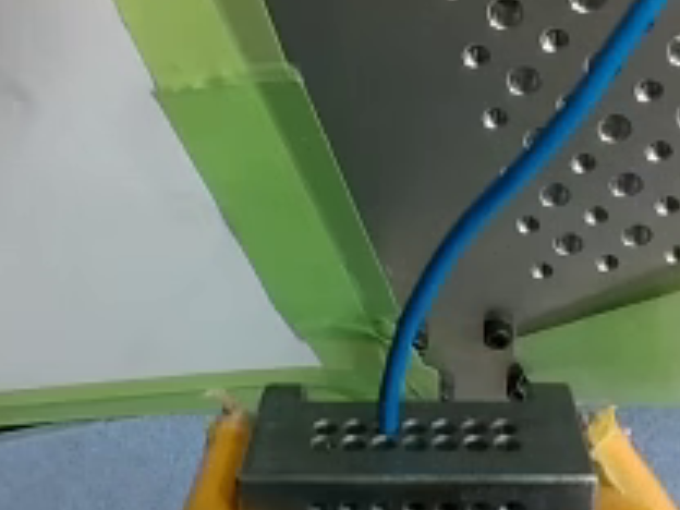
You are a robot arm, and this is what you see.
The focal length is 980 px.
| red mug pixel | No red mug in this image. |
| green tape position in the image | 256,171 |
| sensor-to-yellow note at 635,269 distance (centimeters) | Not found. |
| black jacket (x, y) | No black jacket in view. |
